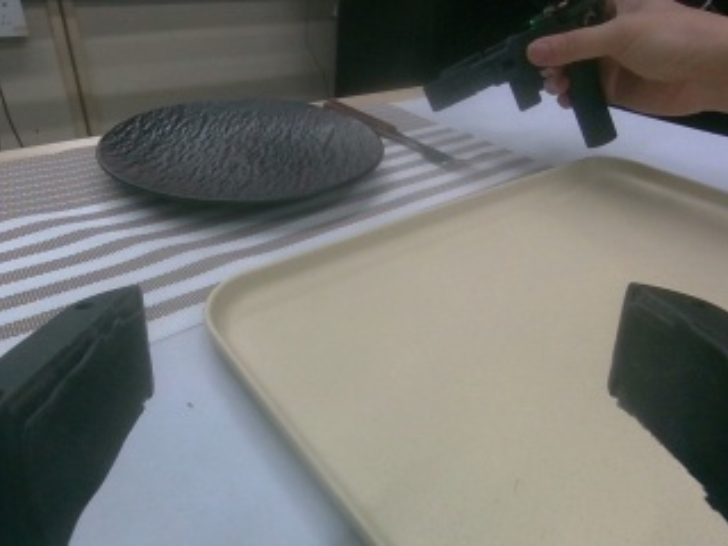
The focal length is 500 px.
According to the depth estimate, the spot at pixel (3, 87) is 116.6 cm from the camera.
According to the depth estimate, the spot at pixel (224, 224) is 30.6 cm from the camera.
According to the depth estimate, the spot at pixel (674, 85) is 35.6 cm from the camera.
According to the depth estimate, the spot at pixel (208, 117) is 42.4 cm from the camera.
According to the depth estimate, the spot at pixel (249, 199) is 29.6 cm from the camera.
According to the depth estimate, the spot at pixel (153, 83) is 142.7 cm from the camera.
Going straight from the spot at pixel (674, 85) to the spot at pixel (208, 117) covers 35.8 cm.
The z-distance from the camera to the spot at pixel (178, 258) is 27.0 cm.
